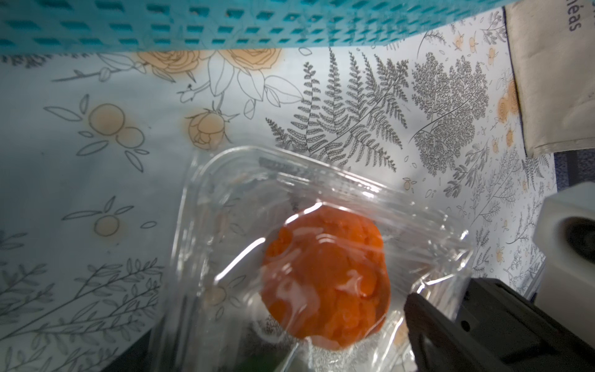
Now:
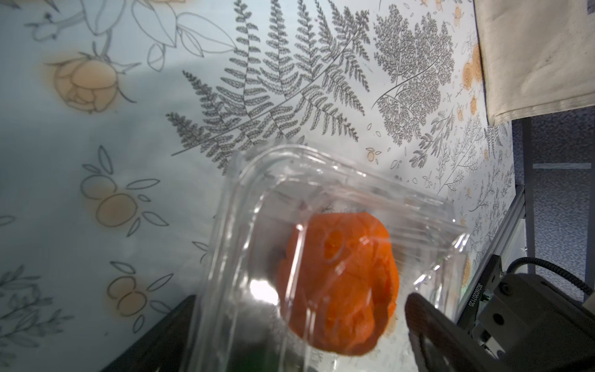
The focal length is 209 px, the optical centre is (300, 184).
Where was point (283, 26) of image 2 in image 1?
[338, 79]
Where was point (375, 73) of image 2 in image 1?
[413, 112]
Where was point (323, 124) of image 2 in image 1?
[366, 157]
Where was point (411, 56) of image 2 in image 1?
[446, 95]
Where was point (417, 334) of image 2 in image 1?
on the gripper
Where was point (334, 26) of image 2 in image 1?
[378, 75]
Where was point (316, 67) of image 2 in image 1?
[362, 109]
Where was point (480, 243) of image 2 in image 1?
[519, 279]
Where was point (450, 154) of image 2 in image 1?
[485, 185]
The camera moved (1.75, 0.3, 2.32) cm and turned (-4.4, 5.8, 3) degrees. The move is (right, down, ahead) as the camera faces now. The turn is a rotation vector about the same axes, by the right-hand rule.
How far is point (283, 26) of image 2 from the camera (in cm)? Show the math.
Match in image 1: (338, 79)
Lens distortion: small, but non-square pixels can throw off triangulation
Estimated depth ≈ 11.7 cm
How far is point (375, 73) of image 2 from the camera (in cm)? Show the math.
Match in image 1: (413, 112)
Lens distortion: small, but non-square pixels can throw off triangulation
Estimated depth ≈ 16.3 cm
